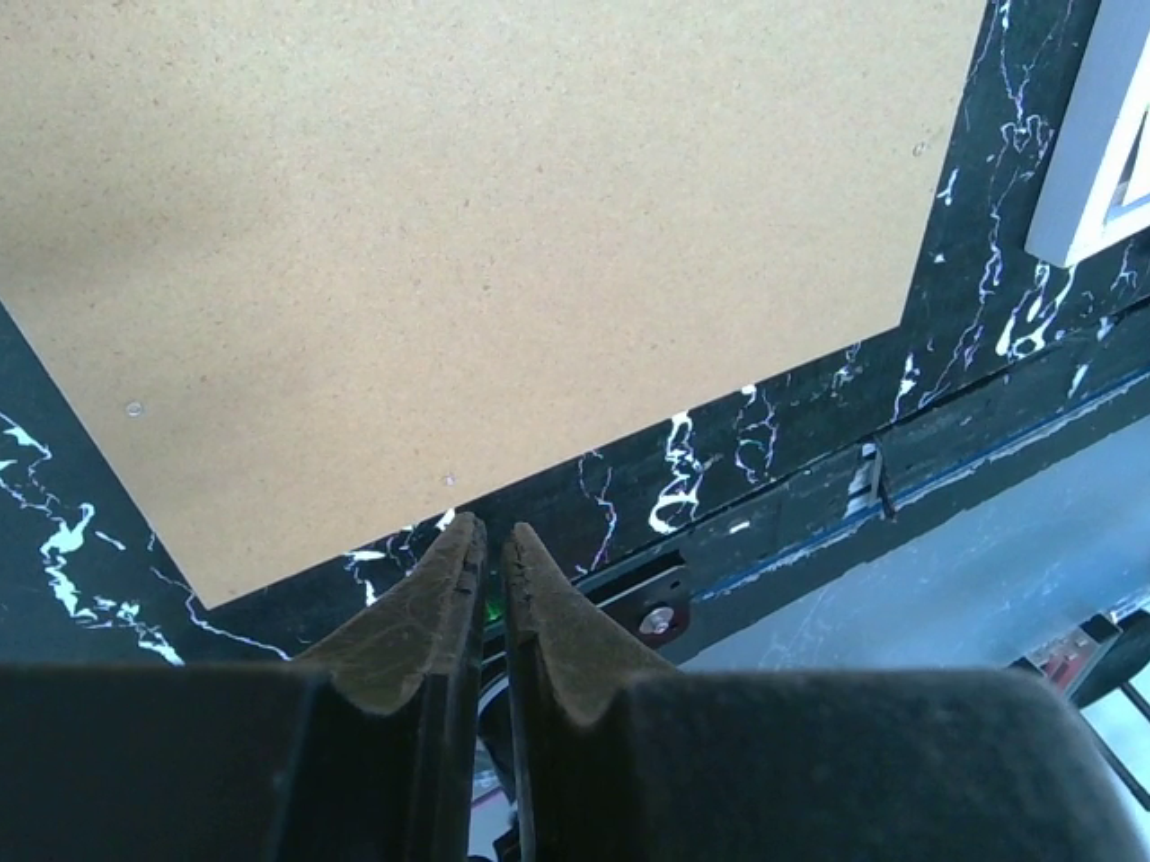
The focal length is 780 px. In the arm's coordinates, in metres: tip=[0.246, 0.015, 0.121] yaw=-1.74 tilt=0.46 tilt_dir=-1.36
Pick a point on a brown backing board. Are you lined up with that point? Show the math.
Brown backing board: pixel (419, 237)
Going straight down, the gripper lands at: (345, 288)
Error right in the picture ≈ 0.022 m
Error up in the picture ≈ 0.011 m
Picture right, in the arm's axes = (cos(yaw), sin(yaw)) = (cos(-1.74), sin(-1.74)) = (-0.168, -0.986)
Picture up, in the arm's axes = (-sin(yaw), cos(yaw)) = (0.986, -0.168)
Move = error right × picture right + error up × picture up = 0.022 × (-0.168, -0.986) + 0.011 × (0.986, -0.168) = (0.007, -0.024) m
Goal = tip + move = (0.246, 0.015) + (0.007, -0.024) = (0.253, -0.009) m
Length of the move = √(0.007² + (-0.024)²) = 0.025 m
Lined up (within 0.02 m)? 0.025 ≥ 0.02, so no
